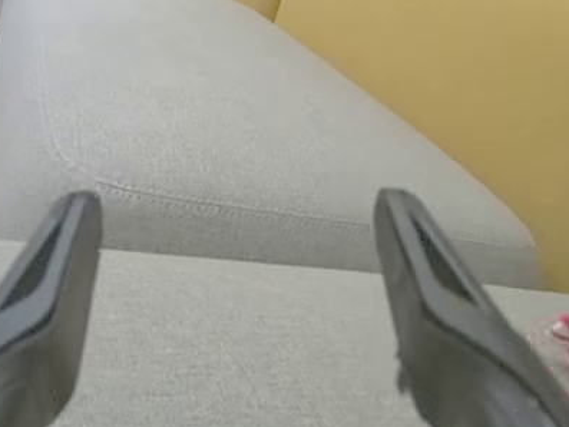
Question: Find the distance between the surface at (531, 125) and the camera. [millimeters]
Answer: 888 mm or so.

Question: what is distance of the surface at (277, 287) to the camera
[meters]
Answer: It's 0.416 m away.

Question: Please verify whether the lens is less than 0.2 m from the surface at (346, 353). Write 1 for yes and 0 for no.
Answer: 0

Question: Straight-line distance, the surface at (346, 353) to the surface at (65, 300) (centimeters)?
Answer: I get 28.8 cm.

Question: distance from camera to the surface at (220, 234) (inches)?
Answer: 23.2 in.

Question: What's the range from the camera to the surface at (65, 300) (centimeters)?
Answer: 8.2 cm, roughly.

